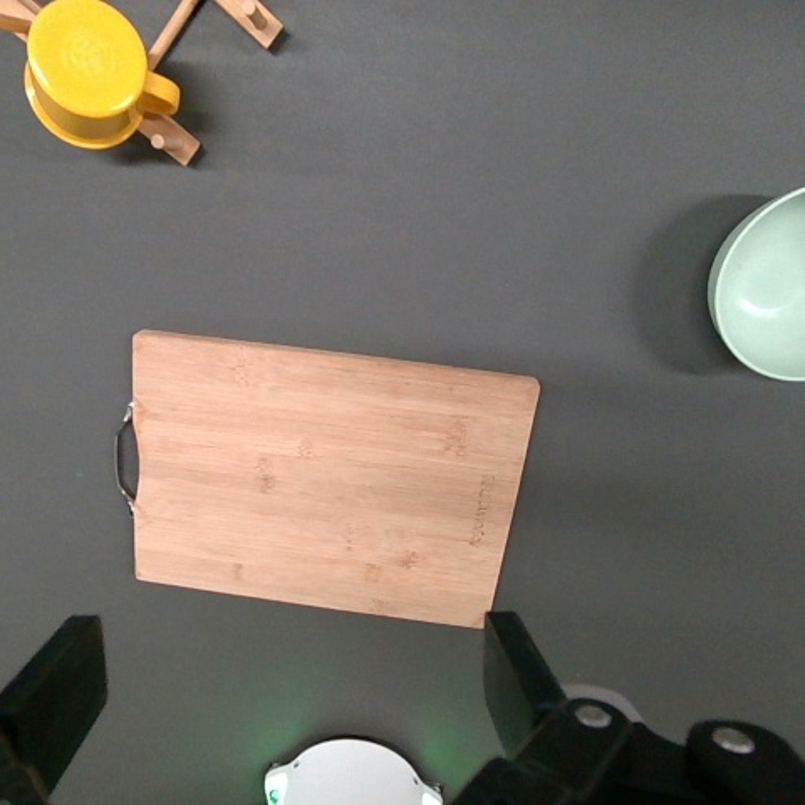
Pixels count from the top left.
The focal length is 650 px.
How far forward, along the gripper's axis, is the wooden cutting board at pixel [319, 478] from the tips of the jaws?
0.389 m more.

